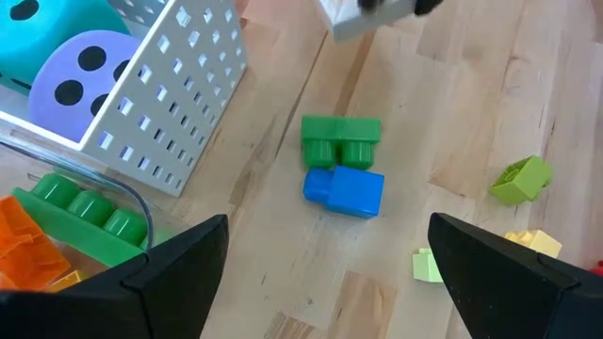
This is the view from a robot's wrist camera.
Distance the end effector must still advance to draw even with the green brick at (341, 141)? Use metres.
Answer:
approximately 0.141 m
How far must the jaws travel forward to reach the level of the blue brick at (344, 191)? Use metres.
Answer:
approximately 0.113 m
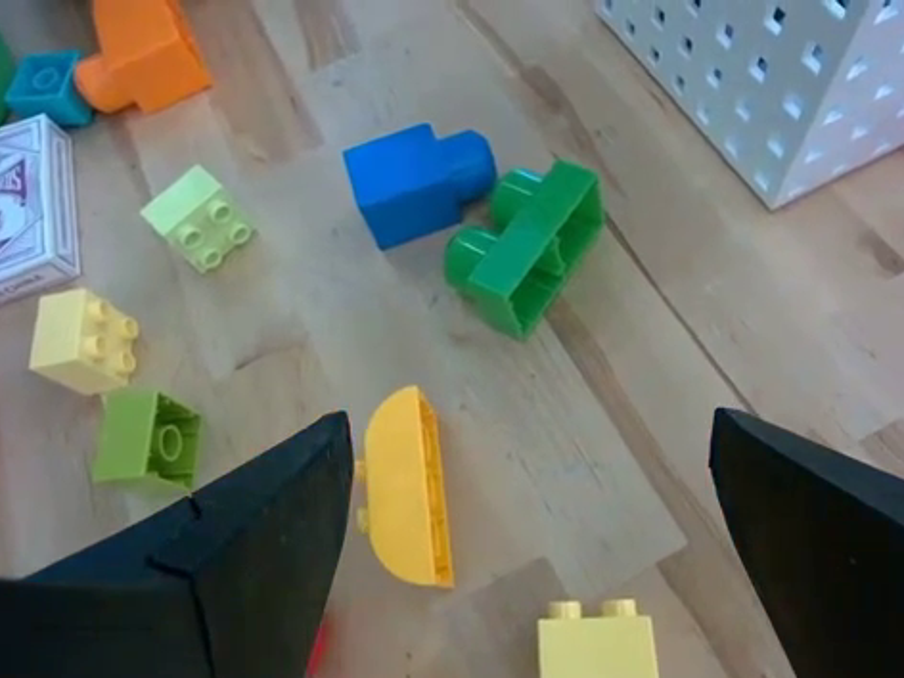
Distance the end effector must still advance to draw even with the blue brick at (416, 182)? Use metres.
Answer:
approximately 0.158 m
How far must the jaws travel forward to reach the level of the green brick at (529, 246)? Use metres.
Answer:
approximately 0.129 m
